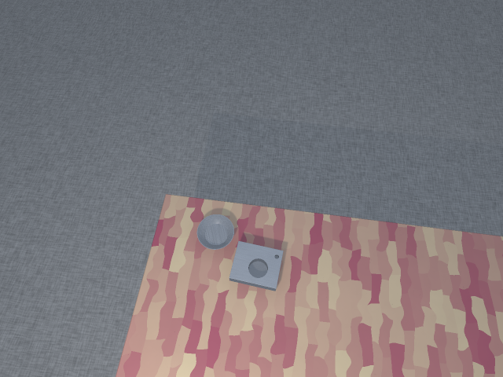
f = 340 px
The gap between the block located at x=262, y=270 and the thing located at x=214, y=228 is 15 millimetres.
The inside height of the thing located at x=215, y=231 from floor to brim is 19 millimetres.
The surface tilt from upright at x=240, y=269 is 90 degrees.
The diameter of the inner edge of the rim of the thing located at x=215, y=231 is 82 millimetres.
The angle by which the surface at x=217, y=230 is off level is 0 degrees.
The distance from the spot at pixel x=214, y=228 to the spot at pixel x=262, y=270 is 148 millimetres.
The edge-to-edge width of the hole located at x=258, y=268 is 42 millimetres.
